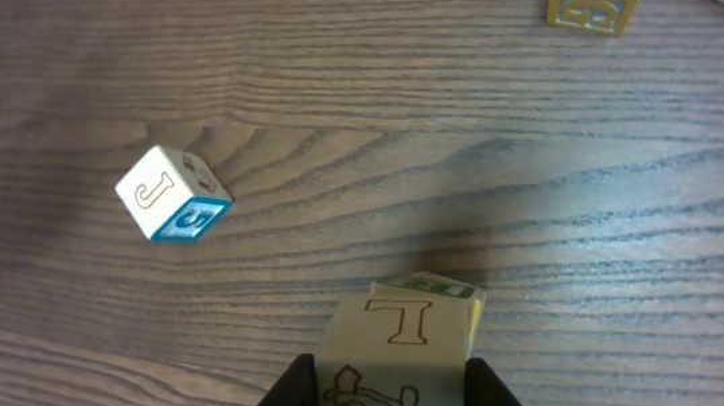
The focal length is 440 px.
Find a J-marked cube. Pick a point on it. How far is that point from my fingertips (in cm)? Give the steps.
Where the fingertips would meet: at (404, 380), depth ≈ 9.5 cm
J-marked cube: at (174, 195), depth ≈ 18.4 cm
Forward = object depth − fingertip depth = 18.4 − 9.5 = 8.9 cm
Right of the fingertips ≈ -9.7 cm
Down from the fingertips ≈ -4.5 cm
Straight-line distance = √(forward² + right² + down²) = √(8.9² + (-9.7)² + (-4.5)²) = 13.9 cm
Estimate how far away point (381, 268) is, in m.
0.192
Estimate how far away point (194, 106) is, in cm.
22.0
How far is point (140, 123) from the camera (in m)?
0.228
